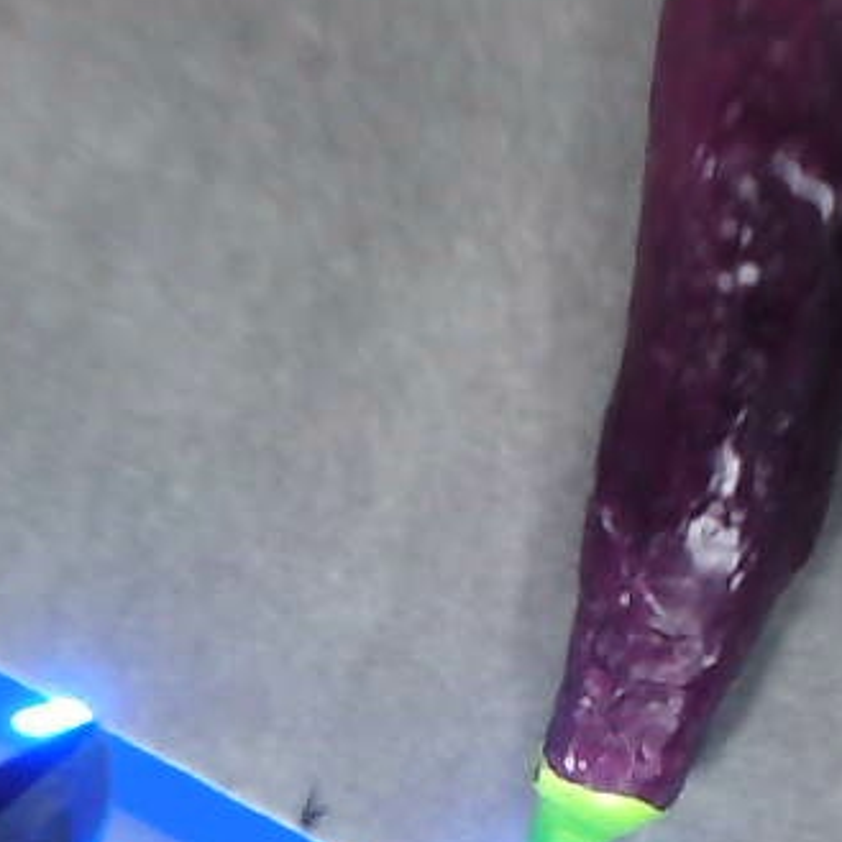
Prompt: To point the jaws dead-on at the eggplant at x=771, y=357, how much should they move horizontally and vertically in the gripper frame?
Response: Right 3.4 cm, up 3.8 cm

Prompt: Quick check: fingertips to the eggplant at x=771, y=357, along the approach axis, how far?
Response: Approximately 3.9 cm

